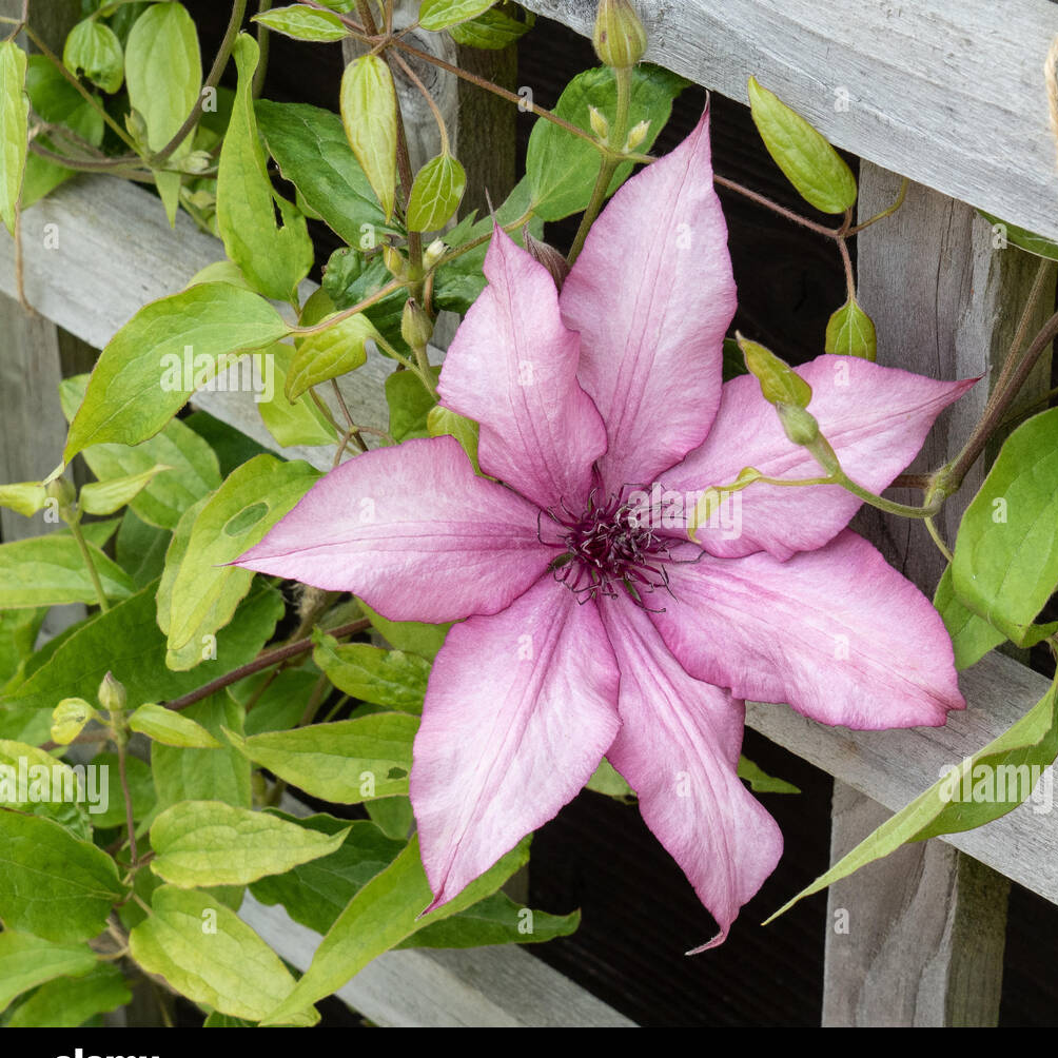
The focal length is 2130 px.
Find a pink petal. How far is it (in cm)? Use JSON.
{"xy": [655, 313], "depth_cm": 36.7}
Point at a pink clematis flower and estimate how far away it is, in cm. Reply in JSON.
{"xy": [614, 565], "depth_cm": 38.2}
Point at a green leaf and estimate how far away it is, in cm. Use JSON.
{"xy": [966, 789], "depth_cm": 34.0}
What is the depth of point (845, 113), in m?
0.353
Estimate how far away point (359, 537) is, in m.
0.367
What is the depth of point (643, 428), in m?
0.375
